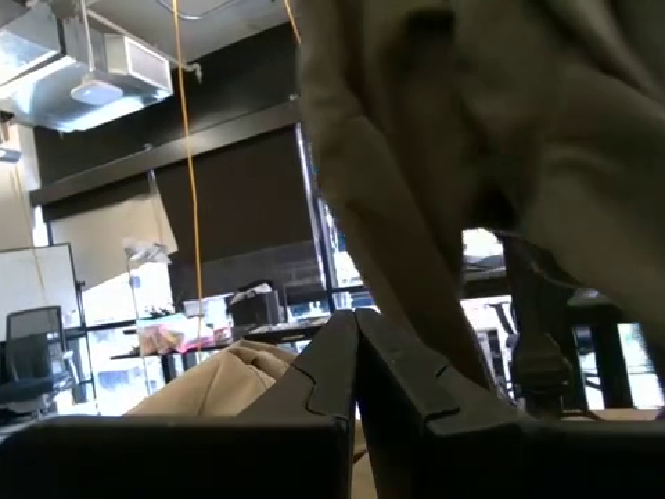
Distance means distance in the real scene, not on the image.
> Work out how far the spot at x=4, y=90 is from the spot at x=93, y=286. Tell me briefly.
Around 1.70 meters.
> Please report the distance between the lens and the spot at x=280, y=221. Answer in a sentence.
It's roughly 3.41 meters from the lens.
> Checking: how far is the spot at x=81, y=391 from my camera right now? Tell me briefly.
Around 3.76 meters.
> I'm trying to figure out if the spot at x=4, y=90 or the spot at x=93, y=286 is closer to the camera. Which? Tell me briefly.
the spot at x=4, y=90
